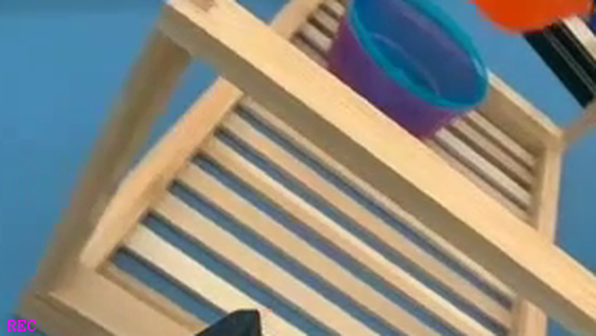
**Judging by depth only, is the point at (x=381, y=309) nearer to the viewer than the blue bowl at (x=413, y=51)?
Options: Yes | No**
Yes

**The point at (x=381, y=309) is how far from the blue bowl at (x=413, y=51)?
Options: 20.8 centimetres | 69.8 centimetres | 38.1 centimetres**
20.8 centimetres

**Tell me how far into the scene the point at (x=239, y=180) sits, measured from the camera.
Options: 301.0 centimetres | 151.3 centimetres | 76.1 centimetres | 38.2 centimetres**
38.2 centimetres

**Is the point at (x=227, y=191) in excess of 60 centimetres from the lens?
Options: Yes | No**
No

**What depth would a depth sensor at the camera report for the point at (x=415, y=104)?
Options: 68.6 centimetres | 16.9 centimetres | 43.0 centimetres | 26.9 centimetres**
43.0 centimetres

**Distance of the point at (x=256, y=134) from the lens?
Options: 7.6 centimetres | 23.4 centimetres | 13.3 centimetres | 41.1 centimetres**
41.1 centimetres

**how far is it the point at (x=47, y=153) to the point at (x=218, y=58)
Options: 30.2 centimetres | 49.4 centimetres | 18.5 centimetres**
18.5 centimetres

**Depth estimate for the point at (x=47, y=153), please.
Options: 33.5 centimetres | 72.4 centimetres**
33.5 centimetres

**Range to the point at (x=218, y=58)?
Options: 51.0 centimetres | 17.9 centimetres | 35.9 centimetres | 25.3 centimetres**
17.9 centimetres

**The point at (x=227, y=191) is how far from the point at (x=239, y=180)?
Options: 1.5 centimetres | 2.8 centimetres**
1.5 centimetres

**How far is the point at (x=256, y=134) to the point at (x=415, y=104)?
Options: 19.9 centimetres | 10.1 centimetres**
10.1 centimetres

